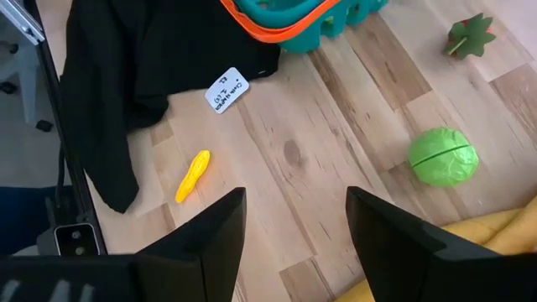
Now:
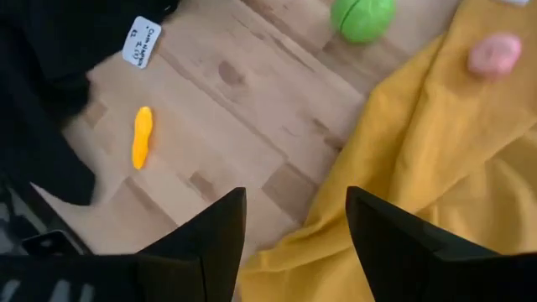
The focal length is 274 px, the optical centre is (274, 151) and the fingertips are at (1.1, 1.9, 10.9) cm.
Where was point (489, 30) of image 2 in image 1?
out of view
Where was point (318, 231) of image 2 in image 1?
out of view
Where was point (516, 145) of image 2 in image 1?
out of view
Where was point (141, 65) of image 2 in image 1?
[218, 110]
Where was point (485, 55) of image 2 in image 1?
out of view
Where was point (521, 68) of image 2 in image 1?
out of view
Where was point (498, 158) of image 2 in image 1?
out of view
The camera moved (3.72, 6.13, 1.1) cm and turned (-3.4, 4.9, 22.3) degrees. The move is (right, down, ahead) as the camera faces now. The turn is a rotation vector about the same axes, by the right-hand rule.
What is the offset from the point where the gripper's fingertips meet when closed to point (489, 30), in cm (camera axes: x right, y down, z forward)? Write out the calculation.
Same point in image 1: out of view, so can't triangulate
Depth ≈ 22.0 cm
Right of the camera ≈ 17.6 cm
Down from the camera ≈ -9.9 cm
From the fingertips = (right, down, depth) - fingertips = (17.6, -9.9, 22.0) - (1.1, 1.9, 10.9) = (16.5, -11.8, 11.1) cm
Between the fingers? no
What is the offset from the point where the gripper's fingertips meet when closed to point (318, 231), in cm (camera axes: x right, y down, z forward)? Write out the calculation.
Same point in image 1: out of view, so can't triangulate
Depth ≈ 24.2 cm
Right of the camera = (x - centre x) · depth / focal length = (318 - 274) · 24.2 / 274 = 3.9 cm
Down from the camera = (y - centre y) · depth / focal length = (231 - 151) · 24.2 / 274 = 7.1 cm
From the fingertips = (right, down, depth) - fingertips = (3.9, 7.1, 24.2) - (1.1, 1.9, 10.9) = (2.8, 5.2, 13.3) cm
Between the fingers? no
